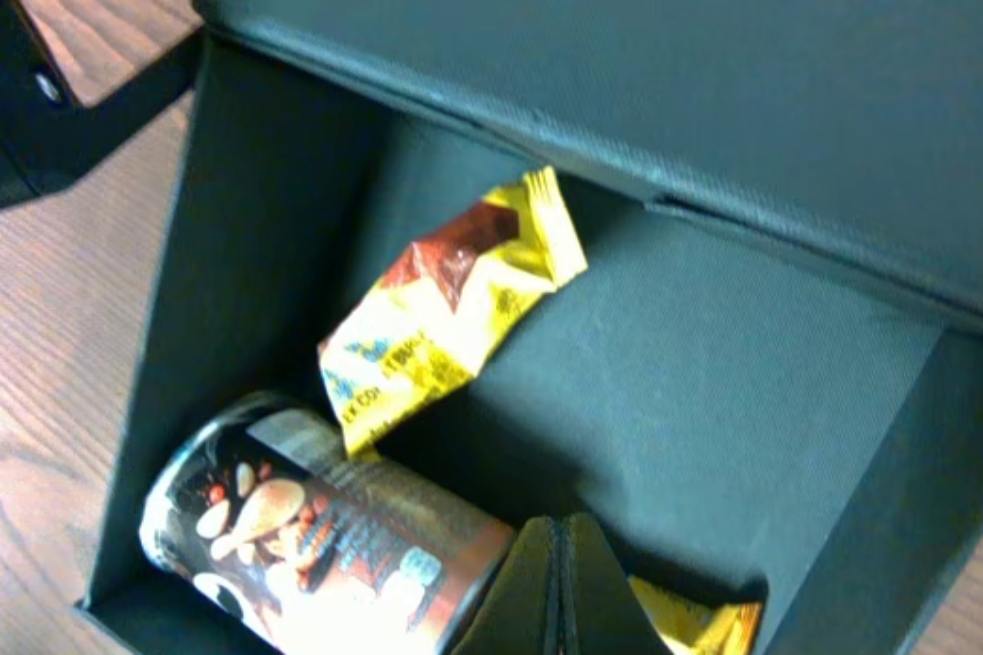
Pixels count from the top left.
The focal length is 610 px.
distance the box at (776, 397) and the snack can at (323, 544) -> 13.8 cm
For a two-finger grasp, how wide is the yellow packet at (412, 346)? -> 4.0 cm
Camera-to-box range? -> 18.5 cm
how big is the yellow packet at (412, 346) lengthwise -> 9.8 cm
